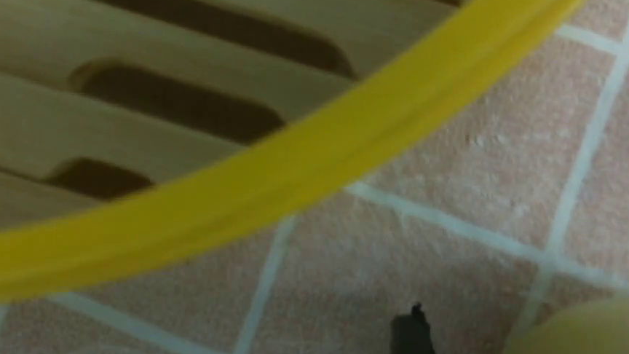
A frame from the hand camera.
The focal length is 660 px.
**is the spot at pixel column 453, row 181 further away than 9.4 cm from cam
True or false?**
True

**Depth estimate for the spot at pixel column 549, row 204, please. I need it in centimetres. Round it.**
From the lens, the spot at pixel column 549, row 204 is about 13 cm away.

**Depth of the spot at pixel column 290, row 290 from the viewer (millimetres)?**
From the viewpoint of this photo, the spot at pixel column 290, row 290 is 135 mm away.

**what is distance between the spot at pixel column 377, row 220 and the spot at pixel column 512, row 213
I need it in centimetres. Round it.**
The real-world distance between the spot at pixel column 377, row 220 and the spot at pixel column 512, row 213 is approximately 3 cm.

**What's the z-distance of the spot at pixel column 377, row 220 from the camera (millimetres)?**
The spot at pixel column 377, row 220 sits 132 mm from the camera.

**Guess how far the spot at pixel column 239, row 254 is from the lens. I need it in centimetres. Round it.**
The range from the camera to the spot at pixel column 239, row 254 is 13 cm.

